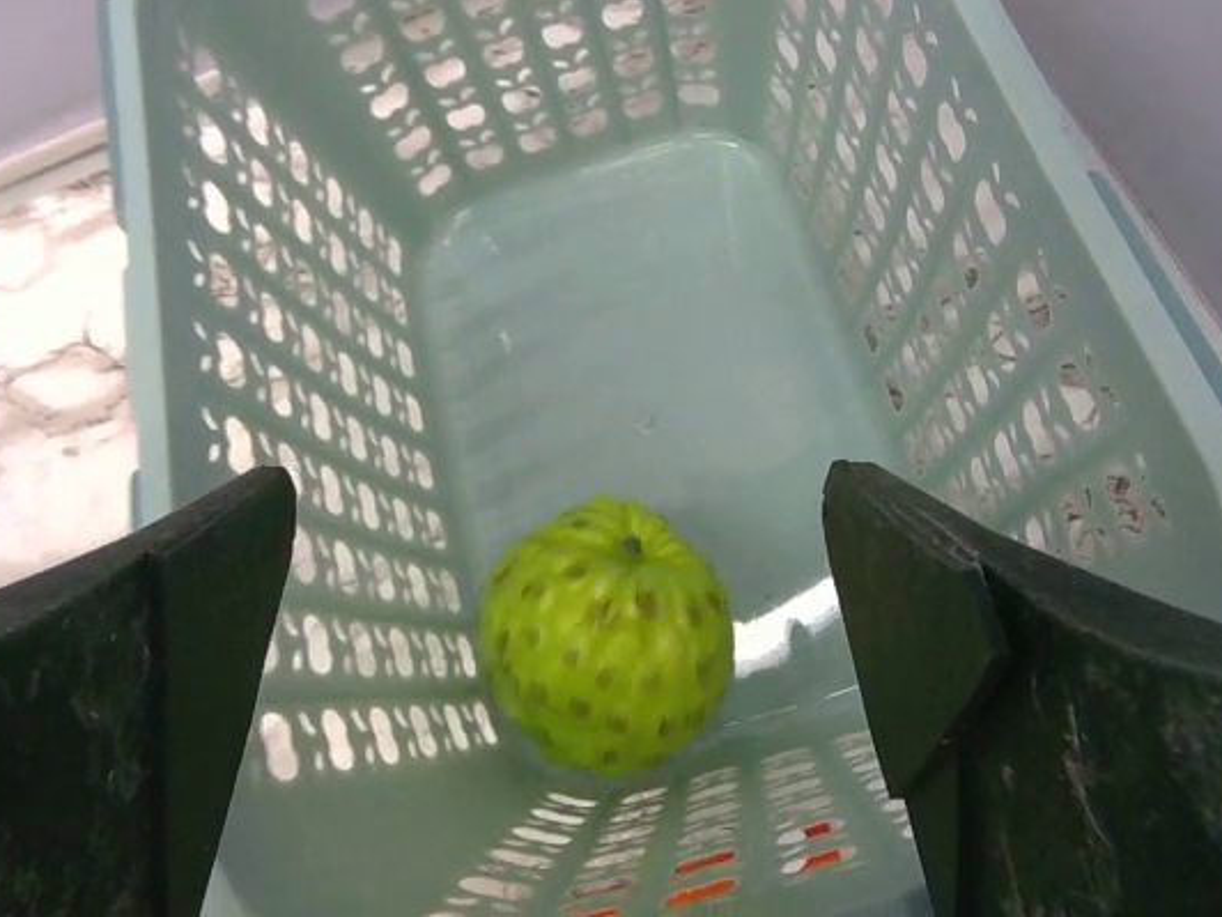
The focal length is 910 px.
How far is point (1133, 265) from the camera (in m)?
0.161
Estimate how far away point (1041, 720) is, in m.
0.081
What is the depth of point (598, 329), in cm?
35.9
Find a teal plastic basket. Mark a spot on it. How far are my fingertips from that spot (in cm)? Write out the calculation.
Where the fingertips would meet: at (557, 481), depth ≈ 14.9 cm
Teal plastic basket: at (577, 157), depth ≈ 37.6 cm
Ahead = object depth - fingertip depth = 37.6 - 14.9 = 22.7 cm
Right of the fingertips ≈ -0.2 cm
Down from the fingertips ≈ -10.6 cm
Straight-line distance = √(ahead² + right² + down²) = √(22.7² + (-0.2)² + (-10.6)²) = 25.1 cm
